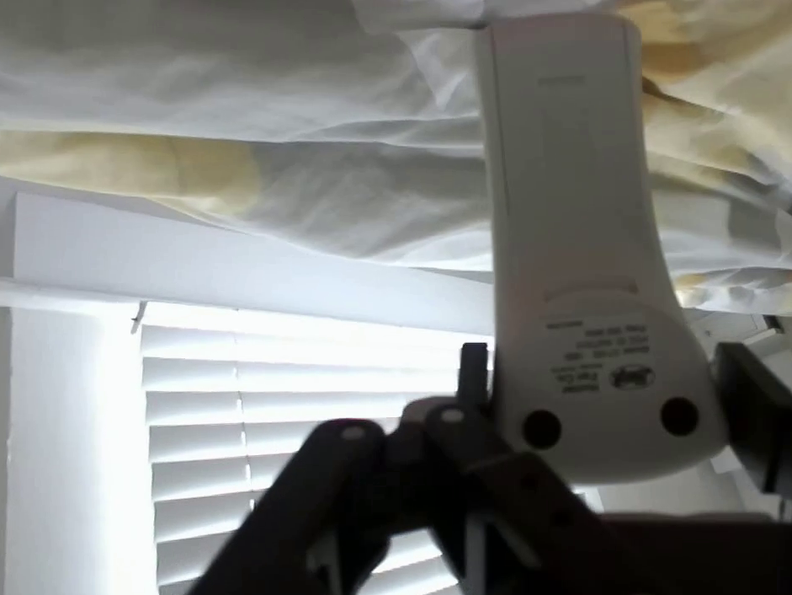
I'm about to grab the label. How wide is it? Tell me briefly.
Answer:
Somewhere near 0.022 m.
